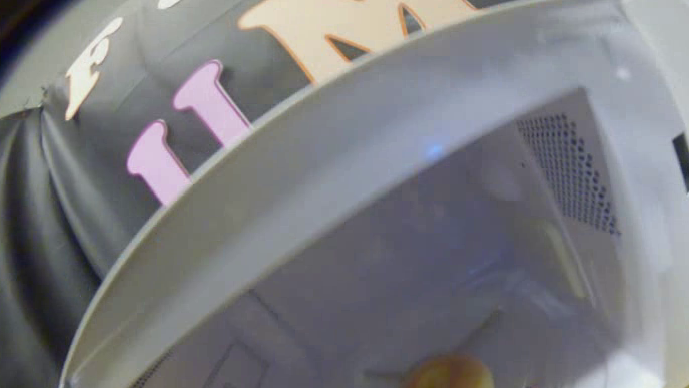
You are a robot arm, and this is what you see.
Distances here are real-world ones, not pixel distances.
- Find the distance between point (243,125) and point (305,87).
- around 116 mm
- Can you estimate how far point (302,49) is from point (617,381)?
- around 592 mm
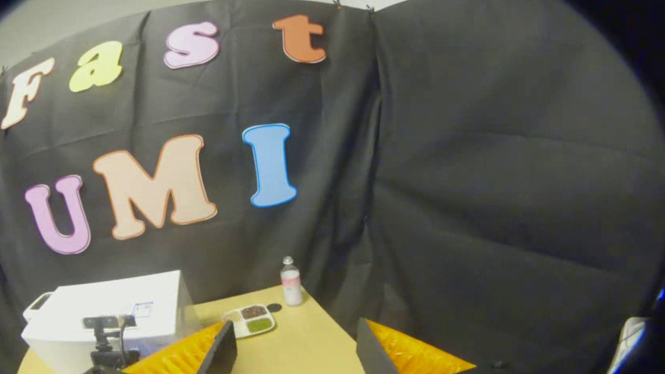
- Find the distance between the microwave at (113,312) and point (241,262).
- around 507 mm
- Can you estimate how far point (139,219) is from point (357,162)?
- around 783 mm
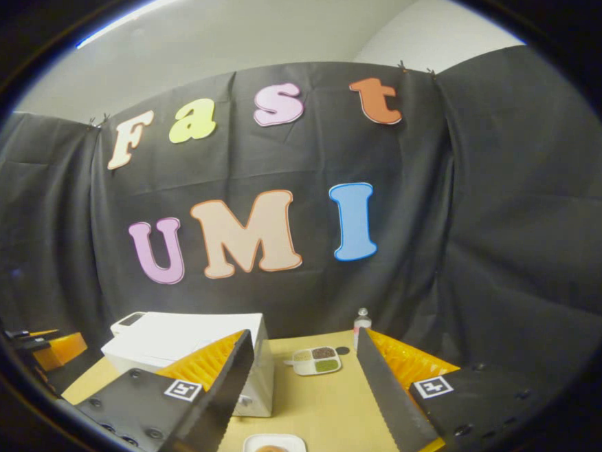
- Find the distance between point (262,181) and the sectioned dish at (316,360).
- around 713 mm
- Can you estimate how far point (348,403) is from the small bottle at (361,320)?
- around 318 mm
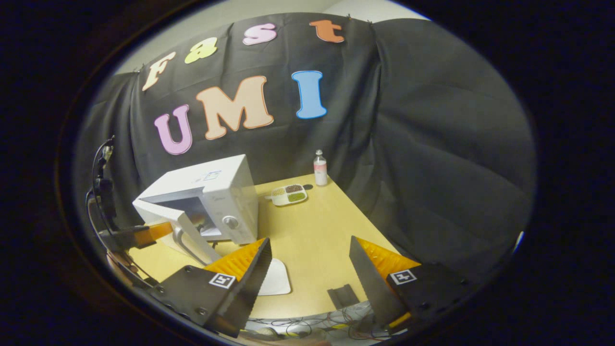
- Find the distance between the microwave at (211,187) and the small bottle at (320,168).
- around 480 mm
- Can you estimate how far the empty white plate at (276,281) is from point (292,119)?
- around 752 mm
